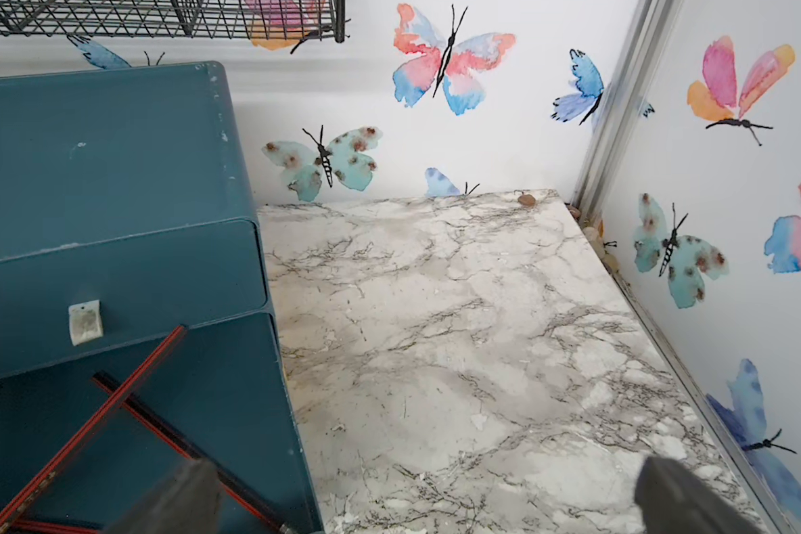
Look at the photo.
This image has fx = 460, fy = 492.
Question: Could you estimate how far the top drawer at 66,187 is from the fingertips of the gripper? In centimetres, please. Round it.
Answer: Looks like 27 centimetres.

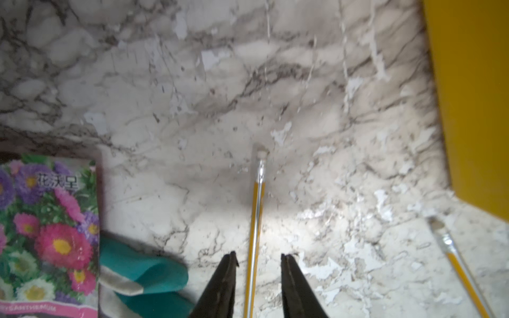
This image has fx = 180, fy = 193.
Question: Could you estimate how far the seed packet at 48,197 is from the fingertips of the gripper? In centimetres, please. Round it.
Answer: Looks like 14 centimetres.

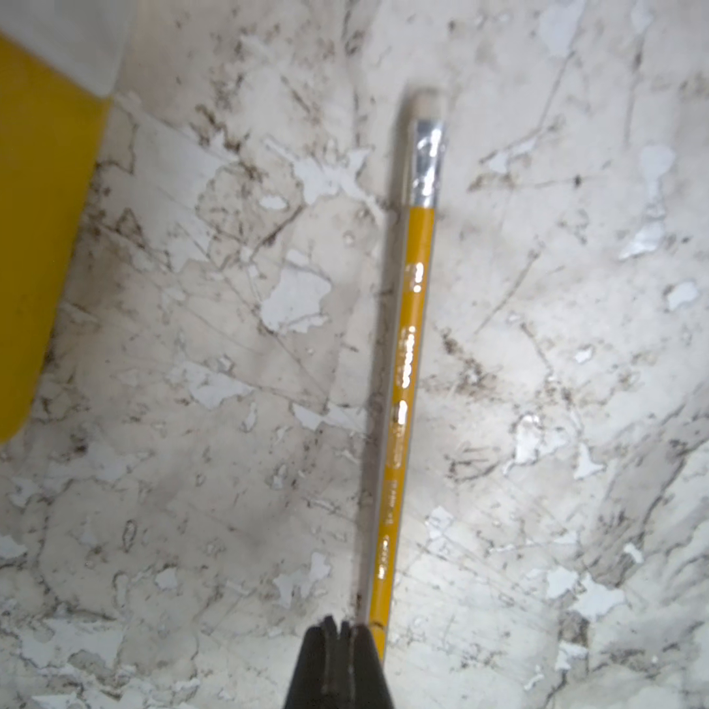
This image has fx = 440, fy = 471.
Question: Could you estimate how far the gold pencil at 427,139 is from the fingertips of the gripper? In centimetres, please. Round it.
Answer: Looks like 10 centimetres.

